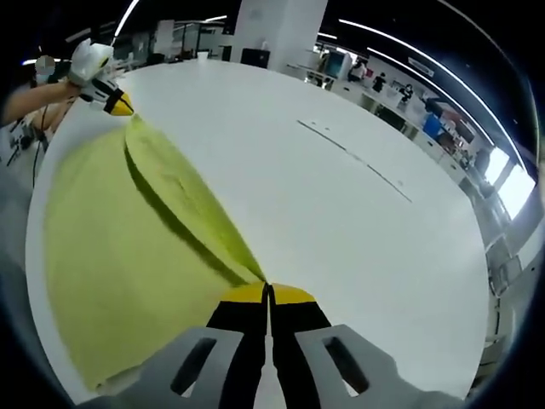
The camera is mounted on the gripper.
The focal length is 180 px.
Between the point at 405,211 and the point at 221,123, the more distant from the lens is the point at 221,123.
distance from the point at 321,135 to the point at 237,137 is roughly eighteen centimetres
Comparing the point at 344,175 and the point at 321,135, the smaller distance from the camera belongs to the point at 344,175.
The z-distance from the camera to the point at 204,271 is thirteen centimetres.
The photo places the point at 237,137 at a depth of twenty-seven centimetres.
The estimated depth of the point at 201,115 from the camera is thirty-one centimetres.
